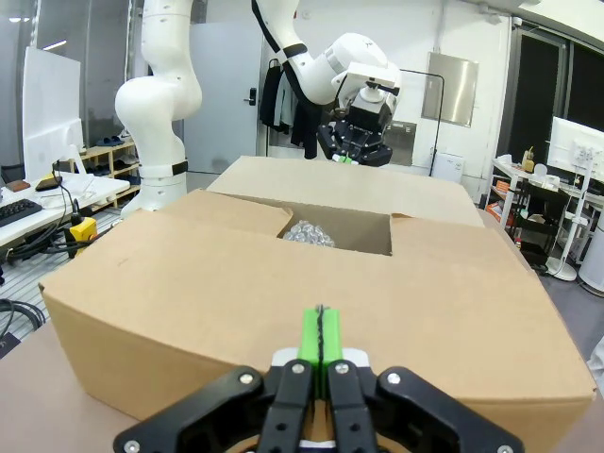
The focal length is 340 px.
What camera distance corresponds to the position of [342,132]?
52.0 cm

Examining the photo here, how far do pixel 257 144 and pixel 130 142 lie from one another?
1576 mm

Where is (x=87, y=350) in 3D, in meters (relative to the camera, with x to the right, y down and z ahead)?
(-0.142, 0.077, 0.182)

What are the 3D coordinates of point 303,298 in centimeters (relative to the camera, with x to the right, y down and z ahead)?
(0.1, 3.7, 19.3)

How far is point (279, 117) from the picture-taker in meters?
3.790

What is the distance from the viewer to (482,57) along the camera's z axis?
326.7cm

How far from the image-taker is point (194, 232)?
0.256 metres

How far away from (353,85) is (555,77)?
440.2 centimetres

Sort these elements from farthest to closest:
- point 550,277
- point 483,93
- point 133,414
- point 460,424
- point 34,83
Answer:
1. point 483,93
2. point 550,277
3. point 34,83
4. point 133,414
5. point 460,424

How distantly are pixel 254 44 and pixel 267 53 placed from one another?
0.652 feet

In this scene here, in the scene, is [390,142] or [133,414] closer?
[133,414]

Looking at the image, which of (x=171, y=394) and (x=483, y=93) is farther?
(x=483, y=93)

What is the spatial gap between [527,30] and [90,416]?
4.846 metres

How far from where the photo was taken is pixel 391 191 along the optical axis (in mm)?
415

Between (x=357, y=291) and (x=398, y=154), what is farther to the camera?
(x=398, y=154)

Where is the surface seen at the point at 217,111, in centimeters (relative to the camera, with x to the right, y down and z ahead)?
(-104.2, -151.8, 388.1)

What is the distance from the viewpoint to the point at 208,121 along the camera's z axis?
3.947 metres

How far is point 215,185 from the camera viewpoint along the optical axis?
412 millimetres

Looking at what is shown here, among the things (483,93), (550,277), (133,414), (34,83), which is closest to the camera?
(133,414)

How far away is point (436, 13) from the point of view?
3.196m

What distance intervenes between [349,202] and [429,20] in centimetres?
410.4

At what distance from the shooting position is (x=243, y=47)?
138.47 inches

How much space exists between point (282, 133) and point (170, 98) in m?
3.633
